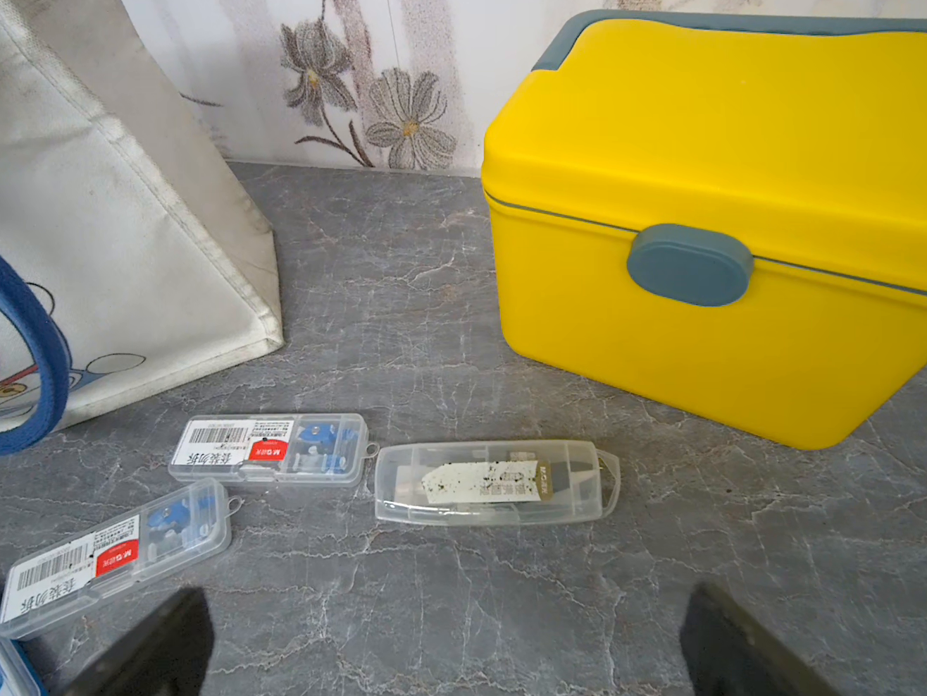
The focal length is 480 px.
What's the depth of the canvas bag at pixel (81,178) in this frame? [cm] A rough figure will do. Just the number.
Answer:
25
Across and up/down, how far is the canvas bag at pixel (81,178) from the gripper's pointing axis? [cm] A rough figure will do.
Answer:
left: 19, up: 5
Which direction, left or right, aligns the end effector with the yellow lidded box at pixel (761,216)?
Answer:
right
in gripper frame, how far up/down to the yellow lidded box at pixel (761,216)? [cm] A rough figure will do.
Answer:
up: 5
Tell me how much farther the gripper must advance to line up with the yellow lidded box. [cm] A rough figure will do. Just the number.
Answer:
12
